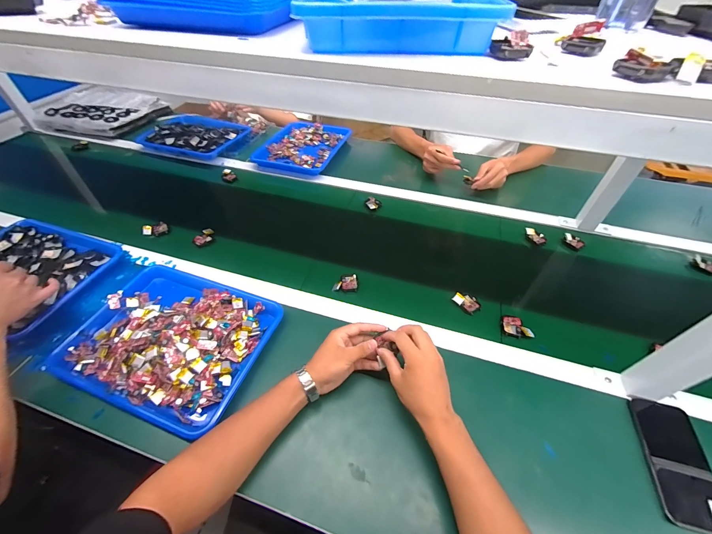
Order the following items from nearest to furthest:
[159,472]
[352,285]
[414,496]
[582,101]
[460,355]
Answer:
[582,101], [159,472], [414,496], [460,355], [352,285]

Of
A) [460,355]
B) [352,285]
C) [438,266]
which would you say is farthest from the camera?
[438,266]

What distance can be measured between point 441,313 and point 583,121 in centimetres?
39.5

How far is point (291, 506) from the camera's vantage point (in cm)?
39.4

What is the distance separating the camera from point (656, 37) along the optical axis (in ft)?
1.32

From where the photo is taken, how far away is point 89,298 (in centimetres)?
59.8

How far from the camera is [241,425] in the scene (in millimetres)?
398

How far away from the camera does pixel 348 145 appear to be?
3.508ft

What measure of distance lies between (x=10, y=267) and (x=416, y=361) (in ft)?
2.14

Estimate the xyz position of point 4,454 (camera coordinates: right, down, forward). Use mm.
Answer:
(-469, 250, 402)

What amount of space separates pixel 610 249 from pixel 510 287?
0.27 m

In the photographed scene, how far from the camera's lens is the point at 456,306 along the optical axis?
1.950ft

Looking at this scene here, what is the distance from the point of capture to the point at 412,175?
35.79 inches

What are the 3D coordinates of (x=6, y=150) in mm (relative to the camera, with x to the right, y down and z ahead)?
(-1205, -402, 1040)

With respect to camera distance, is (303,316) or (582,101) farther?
(303,316)

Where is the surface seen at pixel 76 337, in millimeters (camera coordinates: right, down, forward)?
(-489, 123, 527)

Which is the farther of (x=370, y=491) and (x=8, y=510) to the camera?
(x=8, y=510)

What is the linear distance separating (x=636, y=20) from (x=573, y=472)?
0.61 meters

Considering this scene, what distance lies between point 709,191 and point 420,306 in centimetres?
120.8

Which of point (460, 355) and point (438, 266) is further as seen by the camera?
point (438, 266)

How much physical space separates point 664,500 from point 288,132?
119.1 cm

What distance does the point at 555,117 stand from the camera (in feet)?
0.93

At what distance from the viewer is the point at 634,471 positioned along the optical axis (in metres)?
0.41
